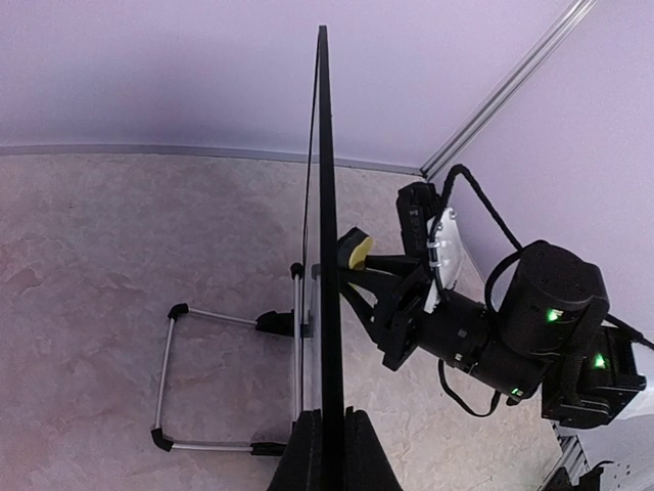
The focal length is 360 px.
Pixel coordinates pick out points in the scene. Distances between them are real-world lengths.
distance from point [539, 288] to point [79, 408]: 389 mm
yellow sponge pixel: [355, 249]
3D distance between point [322, 176] and point [638, 242]: 683 mm
